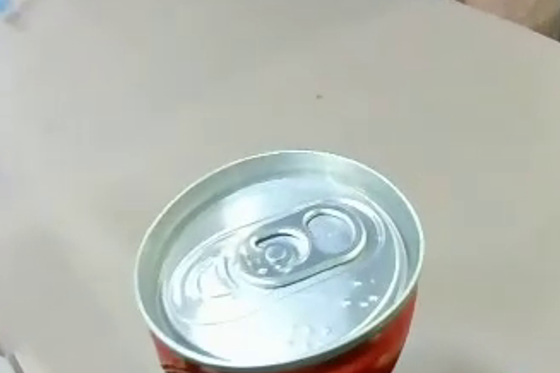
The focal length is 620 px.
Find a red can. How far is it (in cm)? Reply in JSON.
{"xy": [276, 279], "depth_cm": 10.5}
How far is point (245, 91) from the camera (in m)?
0.329
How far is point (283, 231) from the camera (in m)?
0.113
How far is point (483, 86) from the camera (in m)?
0.273
